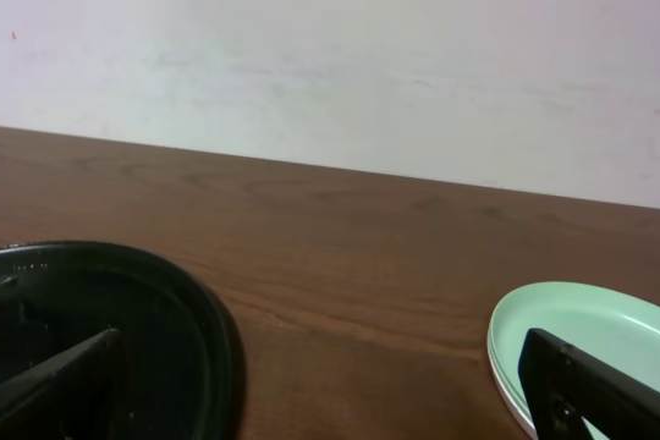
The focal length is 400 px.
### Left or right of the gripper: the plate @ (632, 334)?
Right.

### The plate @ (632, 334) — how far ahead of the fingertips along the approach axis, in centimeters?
18.5 centimeters.

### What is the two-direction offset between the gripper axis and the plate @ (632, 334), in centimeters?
25.8 centimeters to the right, 15.0 centimeters down.

